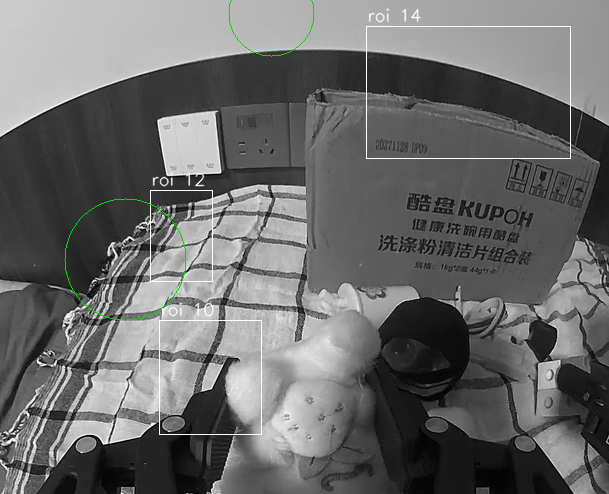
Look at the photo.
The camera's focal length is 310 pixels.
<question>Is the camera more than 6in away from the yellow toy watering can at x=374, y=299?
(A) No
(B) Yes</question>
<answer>B</answer>
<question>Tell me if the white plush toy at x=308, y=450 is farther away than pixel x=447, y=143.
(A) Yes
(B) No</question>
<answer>B</answer>
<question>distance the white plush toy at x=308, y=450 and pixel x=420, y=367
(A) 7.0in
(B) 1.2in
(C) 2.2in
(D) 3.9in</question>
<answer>D</answer>
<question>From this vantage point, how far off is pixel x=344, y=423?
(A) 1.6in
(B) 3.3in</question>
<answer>B</answer>
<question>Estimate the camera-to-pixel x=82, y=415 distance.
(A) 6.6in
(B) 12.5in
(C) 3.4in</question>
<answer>A</answer>
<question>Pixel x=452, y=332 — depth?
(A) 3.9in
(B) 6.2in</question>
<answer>B</answer>
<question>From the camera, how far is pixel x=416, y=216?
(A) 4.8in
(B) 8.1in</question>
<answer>B</answer>
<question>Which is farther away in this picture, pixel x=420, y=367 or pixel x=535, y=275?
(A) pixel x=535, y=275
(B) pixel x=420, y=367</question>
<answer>A</answer>
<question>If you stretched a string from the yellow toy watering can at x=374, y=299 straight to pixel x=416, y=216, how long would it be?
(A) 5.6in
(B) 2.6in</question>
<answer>B</answer>
